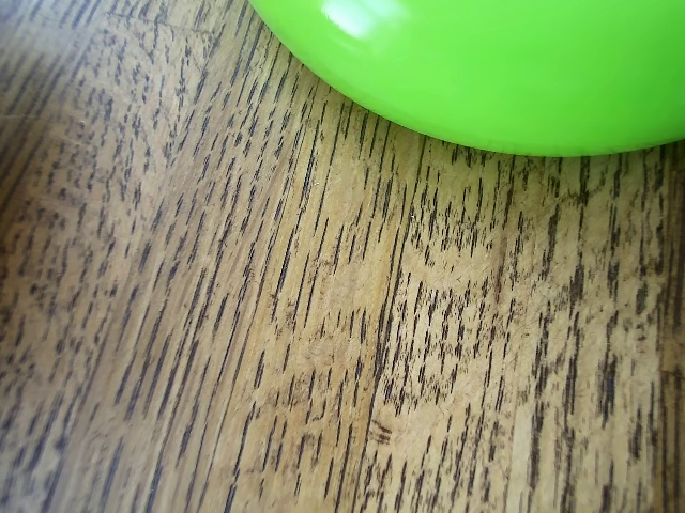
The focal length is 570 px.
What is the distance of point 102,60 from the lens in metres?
0.087

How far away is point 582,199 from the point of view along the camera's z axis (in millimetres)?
73

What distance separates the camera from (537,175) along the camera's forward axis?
7.6 centimetres

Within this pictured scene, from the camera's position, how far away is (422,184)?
0.078 meters

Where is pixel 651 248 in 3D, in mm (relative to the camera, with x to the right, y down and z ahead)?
(39, 1, 70)

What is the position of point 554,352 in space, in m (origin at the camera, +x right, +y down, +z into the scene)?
(0.026, 0.013, 0.067)

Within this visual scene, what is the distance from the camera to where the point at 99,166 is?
8.0 centimetres

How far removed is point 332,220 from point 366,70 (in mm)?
21

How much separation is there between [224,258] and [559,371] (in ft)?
0.142

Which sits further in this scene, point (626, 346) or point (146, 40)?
point (146, 40)

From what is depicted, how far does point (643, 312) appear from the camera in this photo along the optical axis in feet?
0.220

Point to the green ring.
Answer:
(503, 65)

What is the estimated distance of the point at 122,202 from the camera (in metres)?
0.078

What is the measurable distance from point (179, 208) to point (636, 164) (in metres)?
0.061

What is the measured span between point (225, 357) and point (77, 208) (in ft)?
0.097

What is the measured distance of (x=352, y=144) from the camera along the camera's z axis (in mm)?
81
